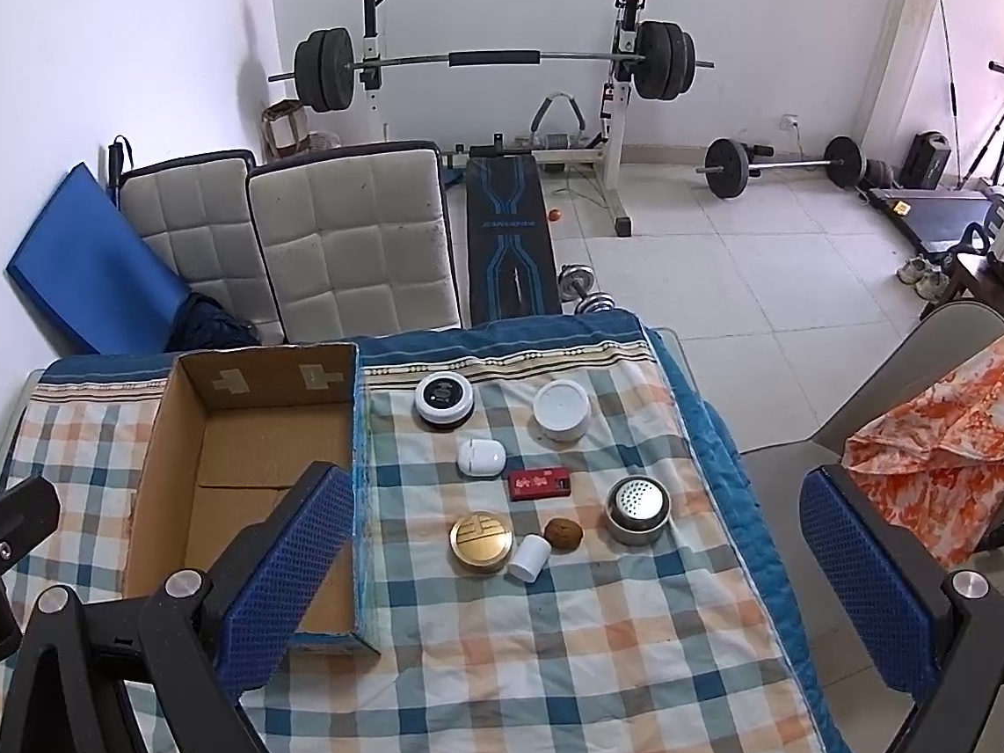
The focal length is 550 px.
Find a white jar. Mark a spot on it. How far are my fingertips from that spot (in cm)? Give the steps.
Where the fingertips would meet: pixel (576, 460), depth ≈ 12.9 cm
White jar: pixel (560, 412), depth ≈ 64.1 cm
Ahead = object depth - fingertip depth = 64.1 - 12.9 = 51.2 cm
Right of the fingertips ≈ -1.4 cm
Down from the fingertips ≈ 8.4 cm
Straight-line distance = √(ahead² + right² + down²) = √(51.2² + (-1.4)² + 8.4²) = 51.9 cm
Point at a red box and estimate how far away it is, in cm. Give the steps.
Position in the image: (541, 485)
Edge pixels: (508, 487), (570, 481)
Apparent size = √((570 - 508)² + (487 - 481)²) = 62 px
Actual size ≈ 7.2 cm
Depth = focal length × actual size / apparent size = 550 × 7.2 / 62 = 63.9 cm
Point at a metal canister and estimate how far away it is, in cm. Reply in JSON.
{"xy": [637, 511], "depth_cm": 54.2}
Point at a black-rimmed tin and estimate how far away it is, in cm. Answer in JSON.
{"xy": [444, 398], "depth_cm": 65.9}
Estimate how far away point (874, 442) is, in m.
0.90
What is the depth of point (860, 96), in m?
2.57
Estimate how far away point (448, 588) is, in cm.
50.5
